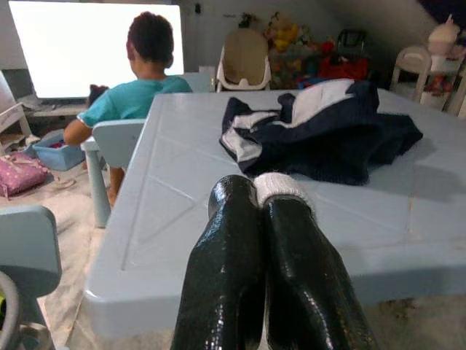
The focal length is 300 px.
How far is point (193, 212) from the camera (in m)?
0.34
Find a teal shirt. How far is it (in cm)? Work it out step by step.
Pixel: (128, 101)
Endpoints: (128, 82), (138, 118)
Apparent size = sqrt((138 - 128)^2 + (118 - 82)^2) = 37 px
Physical size ≈ 12.5 cm
Distance from the camera = focal length * physical size / apparent size = 300 * 12.5 / 37 = 101.4 cm
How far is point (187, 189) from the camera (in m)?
0.39
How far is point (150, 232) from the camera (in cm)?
30.6
